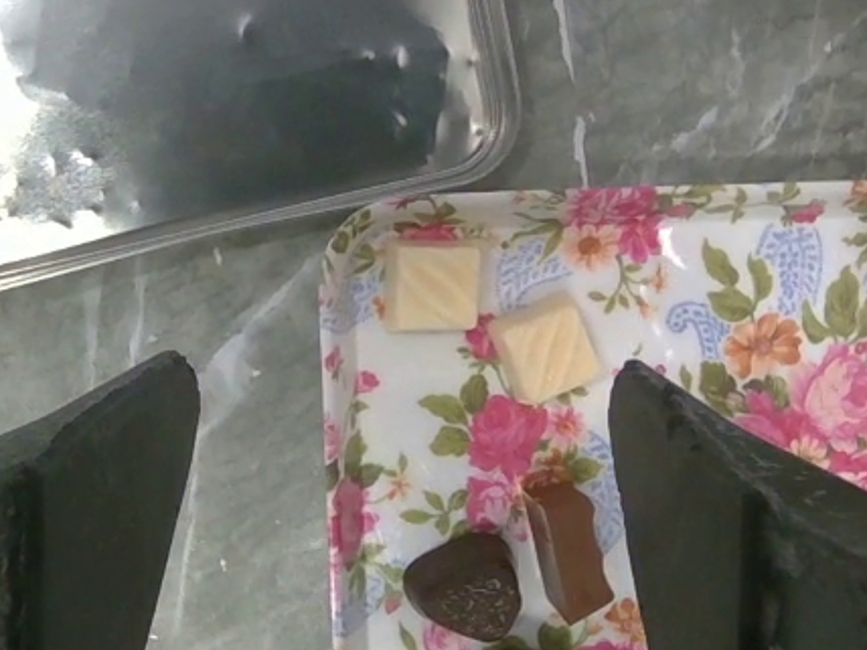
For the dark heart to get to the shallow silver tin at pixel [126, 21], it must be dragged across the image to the left.
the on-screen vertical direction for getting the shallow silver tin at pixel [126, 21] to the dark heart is down
